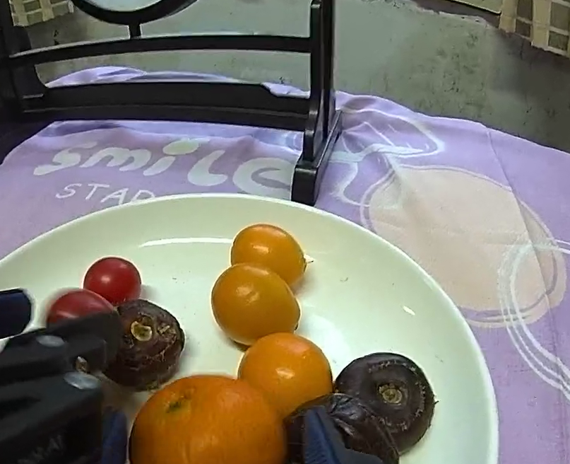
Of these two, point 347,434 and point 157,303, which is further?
point 157,303

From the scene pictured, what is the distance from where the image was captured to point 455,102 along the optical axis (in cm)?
91.3

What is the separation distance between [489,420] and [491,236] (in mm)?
167

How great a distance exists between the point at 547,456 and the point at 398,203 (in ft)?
0.66

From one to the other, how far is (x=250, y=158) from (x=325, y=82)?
0.09m

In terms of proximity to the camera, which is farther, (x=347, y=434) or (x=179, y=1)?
(x=179, y=1)

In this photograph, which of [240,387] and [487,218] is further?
[487,218]

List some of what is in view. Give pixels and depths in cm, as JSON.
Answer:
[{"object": "big orange", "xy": [207, 450], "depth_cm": 9.6}, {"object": "plate", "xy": [422, 281], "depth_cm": 20.5}]

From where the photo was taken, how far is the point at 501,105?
2.881ft

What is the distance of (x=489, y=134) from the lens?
1.377ft

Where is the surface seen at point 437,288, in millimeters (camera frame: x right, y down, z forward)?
(74, 24, 200)

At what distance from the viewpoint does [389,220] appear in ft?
0.98

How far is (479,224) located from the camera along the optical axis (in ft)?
0.95

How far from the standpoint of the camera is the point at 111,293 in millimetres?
200

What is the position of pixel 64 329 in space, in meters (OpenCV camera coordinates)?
(-0.060, 0.026, 0.106)

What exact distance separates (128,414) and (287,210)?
0.14m

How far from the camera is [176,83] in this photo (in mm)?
381

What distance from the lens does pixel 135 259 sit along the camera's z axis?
0.24 metres
